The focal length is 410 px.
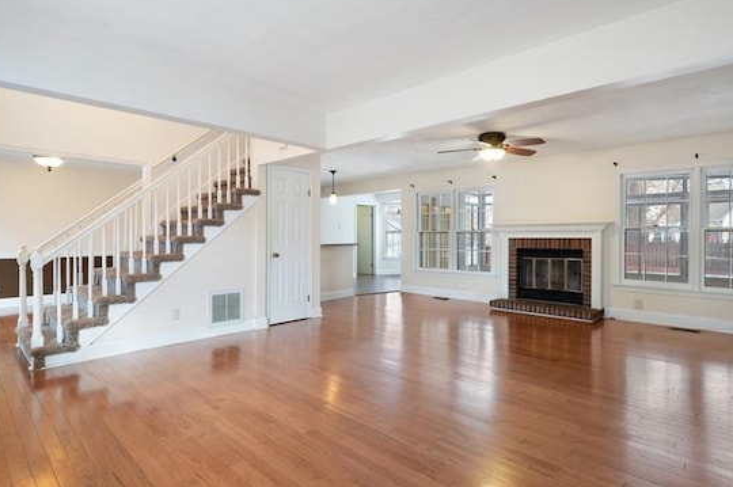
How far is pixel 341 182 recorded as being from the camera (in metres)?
10.1

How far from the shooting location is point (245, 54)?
3.20m

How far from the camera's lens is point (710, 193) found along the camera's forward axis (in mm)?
5453

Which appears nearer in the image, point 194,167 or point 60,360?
point 60,360

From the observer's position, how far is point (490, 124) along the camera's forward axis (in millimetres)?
4715

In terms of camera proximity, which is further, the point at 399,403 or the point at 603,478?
the point at 399,403

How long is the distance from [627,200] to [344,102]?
462 centimetres

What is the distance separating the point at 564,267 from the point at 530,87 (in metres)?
4.43

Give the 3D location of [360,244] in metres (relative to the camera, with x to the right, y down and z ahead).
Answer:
(-0.19, 0.05, 13.39)

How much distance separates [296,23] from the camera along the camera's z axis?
272cm

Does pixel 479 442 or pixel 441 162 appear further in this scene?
pixel 441 162

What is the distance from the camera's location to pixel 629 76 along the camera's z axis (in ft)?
8.64

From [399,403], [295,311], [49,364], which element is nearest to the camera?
[399,403]

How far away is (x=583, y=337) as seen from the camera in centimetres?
502

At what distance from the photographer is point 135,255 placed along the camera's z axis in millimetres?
4706

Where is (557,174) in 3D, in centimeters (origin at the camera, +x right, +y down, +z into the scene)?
(314, -114, 671)

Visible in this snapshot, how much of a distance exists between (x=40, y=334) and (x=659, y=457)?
4969 mm

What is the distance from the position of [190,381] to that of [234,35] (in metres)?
2.76

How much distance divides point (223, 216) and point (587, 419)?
14.5 ft

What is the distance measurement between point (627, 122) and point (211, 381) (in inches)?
208

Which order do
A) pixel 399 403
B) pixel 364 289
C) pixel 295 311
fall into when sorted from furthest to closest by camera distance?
pixel 364 289
pixel 295 311
pixel 399 403

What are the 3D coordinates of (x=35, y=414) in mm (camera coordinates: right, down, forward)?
(-2300, 1192, 2911)

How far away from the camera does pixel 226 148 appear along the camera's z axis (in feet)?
19.3
